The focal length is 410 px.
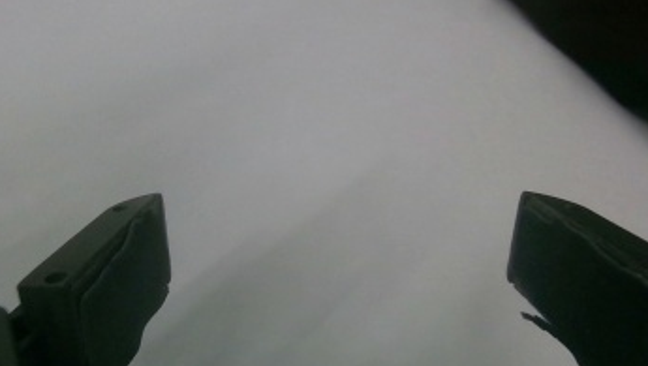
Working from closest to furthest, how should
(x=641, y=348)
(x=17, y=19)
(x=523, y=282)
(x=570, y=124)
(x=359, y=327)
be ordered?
(x=641, y=348)
(x=523, y=282)
(x=359, y=327)
(x=17, y=19)
(x=570, y=124)

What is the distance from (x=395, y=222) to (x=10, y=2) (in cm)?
18.7

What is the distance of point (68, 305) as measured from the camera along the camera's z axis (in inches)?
2.28

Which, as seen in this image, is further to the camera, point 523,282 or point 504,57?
point 504,57

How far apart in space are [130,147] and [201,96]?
0.036 m

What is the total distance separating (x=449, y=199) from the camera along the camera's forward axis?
16.8 cm

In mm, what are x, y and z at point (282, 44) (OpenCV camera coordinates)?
(-20, -65, 190)

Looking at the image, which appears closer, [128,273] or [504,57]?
[128,273]

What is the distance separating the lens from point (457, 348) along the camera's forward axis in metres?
0.139

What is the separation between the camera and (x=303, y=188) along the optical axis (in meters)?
0.156

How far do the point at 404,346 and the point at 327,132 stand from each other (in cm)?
8.7

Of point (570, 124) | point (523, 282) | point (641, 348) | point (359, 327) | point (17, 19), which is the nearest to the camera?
point (641, 348)

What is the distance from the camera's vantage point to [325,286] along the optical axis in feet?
0.457

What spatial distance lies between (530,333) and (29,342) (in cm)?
15.0

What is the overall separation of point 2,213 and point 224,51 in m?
0.106

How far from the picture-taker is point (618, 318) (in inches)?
2.71

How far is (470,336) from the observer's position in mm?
142

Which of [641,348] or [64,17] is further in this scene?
[64,17]

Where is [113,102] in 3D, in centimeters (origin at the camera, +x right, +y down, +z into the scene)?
(-8.3, -3.2, 15.5)

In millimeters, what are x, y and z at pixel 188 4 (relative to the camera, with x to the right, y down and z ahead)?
(-64, -85, 190)

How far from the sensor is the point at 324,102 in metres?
0.178

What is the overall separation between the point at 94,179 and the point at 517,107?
0.189 metres

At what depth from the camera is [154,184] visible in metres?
0.142
